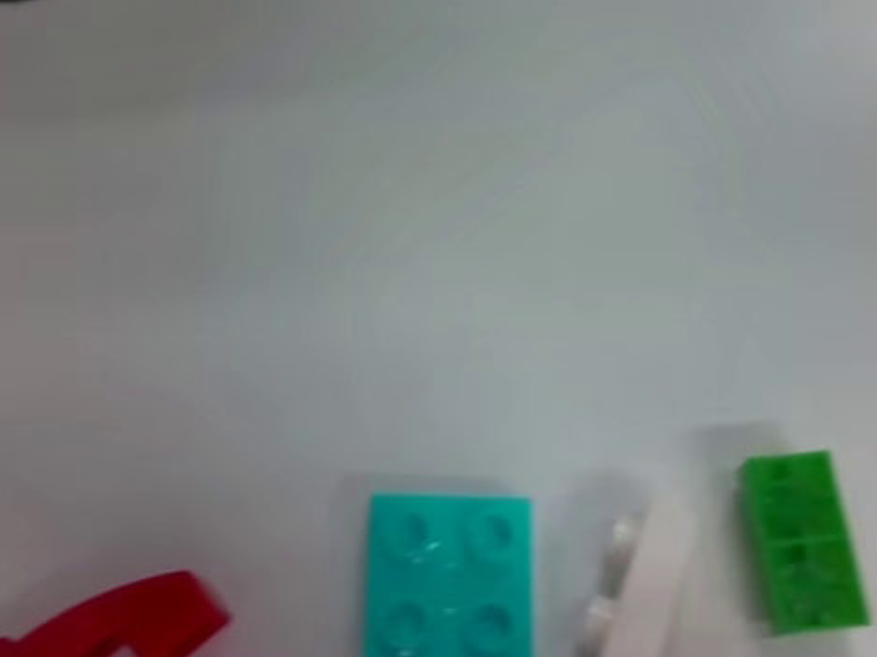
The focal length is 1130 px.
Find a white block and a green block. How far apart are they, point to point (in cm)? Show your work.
White block: at (643, 616), depth ~ 20.7 cm
Green block: at (799, 535), depth ~ 21.5 cm
Difference across the image ~ 3.3 cm
Depth difference = 21.5 - 20.7 = 0.8 cm
Total distance = sqrt(difference across the image**2 + depth difference**2) = sqrt(3.3**2 + 0.8**2) = 3.4 cm
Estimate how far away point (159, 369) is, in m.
0.244
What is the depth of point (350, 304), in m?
0.248
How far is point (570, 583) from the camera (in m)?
0.223
